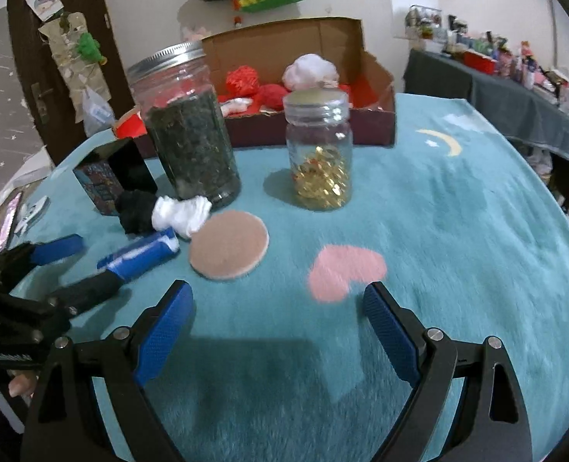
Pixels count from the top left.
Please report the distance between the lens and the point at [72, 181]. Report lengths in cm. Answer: Somewhere near 30.1 centimeters.
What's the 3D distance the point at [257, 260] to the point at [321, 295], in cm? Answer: Around 4.3 centimeters, point to point.
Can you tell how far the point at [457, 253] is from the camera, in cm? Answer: The camera is 12.5 centimeters from the point at [457, 253].
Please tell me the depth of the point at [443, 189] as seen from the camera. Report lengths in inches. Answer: The camera is 6.5 inches from the point at [443, 189].
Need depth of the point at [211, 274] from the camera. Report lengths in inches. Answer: That's 5.4 inches.
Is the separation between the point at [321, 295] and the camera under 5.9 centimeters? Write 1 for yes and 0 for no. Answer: 0
